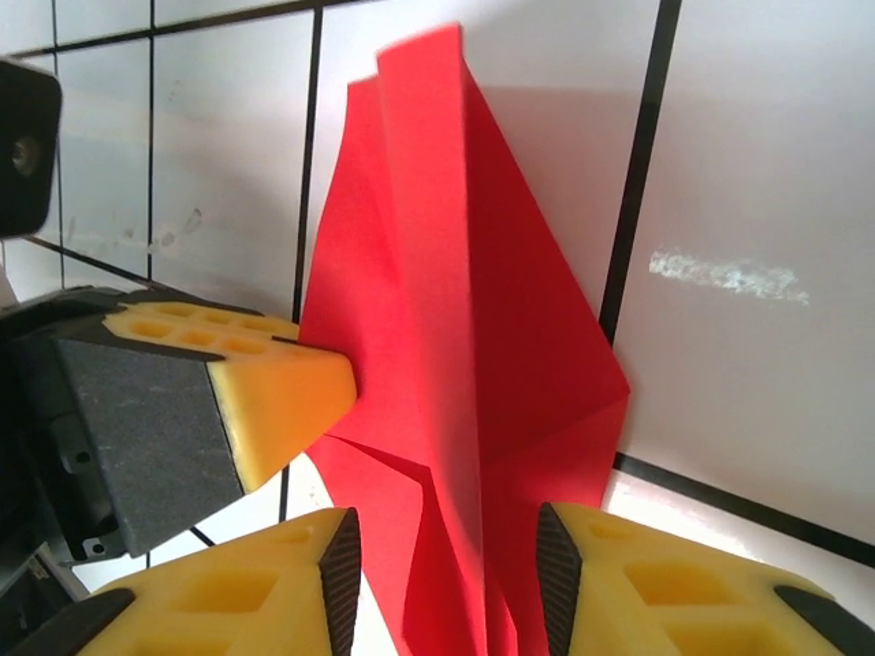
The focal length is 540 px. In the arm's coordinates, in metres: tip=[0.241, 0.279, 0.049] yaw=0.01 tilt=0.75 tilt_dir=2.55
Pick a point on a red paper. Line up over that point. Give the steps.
Red paper: at (527, 361)
Where the gripper would land: (524, 489)
Error right in the image ≈ -0.001 m
Error up in the image ≈ 0.027 m
Image right, in the arm's axes = (cos(yaw), sin(yaw)) = (cos(0.01), sin(0.01)) = (1.000, 0.010)
Image up, in the arm's axes = (-sin(yaw), cos(yaw)) = (-0.010, 1.000)
Move = error right × image right + error up × image up = -0.001 × (1.000, 0.010) + 0.027 × (-0.010, 1.000) = (-0.001, 0.027) m
Goal = tip + move = (0.241, 0.279) + (-0.001, 0.027) = (0.240, 0.306) m
Distance to move = √((-0.001)² + 0.027²) = 0.027 m
Lined up before the move (within 0.02 m)? 0.027 ≥ 0.02, so no
